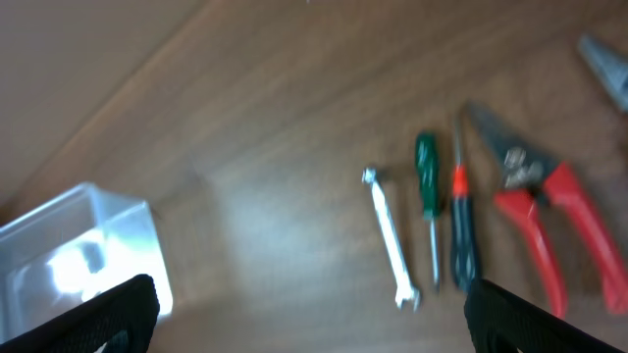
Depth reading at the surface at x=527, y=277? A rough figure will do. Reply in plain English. The range from the camera to the surface at x=527, y=277 is 24 centimetres.
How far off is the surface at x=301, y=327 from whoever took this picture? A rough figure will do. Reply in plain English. The camera depth at the surface at x=301, y=327 is 33 centimetres.
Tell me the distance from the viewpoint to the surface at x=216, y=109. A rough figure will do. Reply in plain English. In this image, the depth of the surface at x=216, y=109 is roughly 42 centimetres.
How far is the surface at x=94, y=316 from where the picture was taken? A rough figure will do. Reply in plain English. The camera depth at the surface at x=94, y=316 is 7 centimetres.
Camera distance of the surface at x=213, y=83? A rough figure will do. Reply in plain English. Relative to the camera, the surface at x=213, y=83 sits at a depth of 42 centimetres.
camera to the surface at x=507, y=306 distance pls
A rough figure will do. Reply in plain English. From the viewpoint of this photo, the surface at x=507, y=306 is 8 centimetres away.
